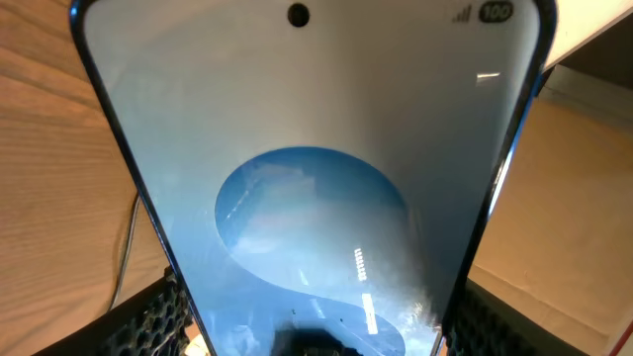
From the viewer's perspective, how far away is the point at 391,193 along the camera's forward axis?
7.0 centimetres

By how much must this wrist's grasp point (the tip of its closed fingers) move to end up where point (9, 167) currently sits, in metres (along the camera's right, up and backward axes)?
(-0.190, 0.040, -0.100)

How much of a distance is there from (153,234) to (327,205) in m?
0.356

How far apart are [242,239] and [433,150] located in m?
0.049

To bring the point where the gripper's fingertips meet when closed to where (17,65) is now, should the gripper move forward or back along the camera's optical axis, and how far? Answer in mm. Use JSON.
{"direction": "forward", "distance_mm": 79}

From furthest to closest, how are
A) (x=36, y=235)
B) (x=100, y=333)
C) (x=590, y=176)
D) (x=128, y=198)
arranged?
(x=590, y=176)
(x=128, y=198)
(x=36, y=235)
(x=100, y=333)

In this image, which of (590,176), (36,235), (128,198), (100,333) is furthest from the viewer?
(590,176)

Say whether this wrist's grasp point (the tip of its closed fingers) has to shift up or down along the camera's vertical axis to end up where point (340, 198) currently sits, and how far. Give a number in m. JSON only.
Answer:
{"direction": "up", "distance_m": 0.029}

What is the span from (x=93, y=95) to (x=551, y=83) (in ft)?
2.901

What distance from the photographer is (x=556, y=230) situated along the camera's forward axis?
27.97 inches

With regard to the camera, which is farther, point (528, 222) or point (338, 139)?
point (528, 222)

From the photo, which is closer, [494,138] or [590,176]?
[494,138]

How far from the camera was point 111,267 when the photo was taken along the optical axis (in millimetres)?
328

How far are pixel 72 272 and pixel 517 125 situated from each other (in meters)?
0.353

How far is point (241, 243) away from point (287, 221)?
0.014 m

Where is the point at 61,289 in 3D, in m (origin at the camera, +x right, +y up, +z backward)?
(-0.228, -0.098, -0.281)

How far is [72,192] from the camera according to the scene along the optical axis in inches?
9.58

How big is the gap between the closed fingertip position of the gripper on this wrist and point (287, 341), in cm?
1.7

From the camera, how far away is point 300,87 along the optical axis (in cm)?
6.1

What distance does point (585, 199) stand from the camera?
0.694 meters

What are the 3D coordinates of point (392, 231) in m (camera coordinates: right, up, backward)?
(0.017, -0.013, -0.075)

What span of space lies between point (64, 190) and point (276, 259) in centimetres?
23.6

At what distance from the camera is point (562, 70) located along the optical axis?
730mm

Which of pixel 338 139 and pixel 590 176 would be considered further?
pixel 590 176

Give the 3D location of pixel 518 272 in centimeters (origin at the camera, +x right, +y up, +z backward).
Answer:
(46.0, -21.7, -73.4)

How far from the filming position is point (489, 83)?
57 millimetres

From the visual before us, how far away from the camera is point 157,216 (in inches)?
3.03
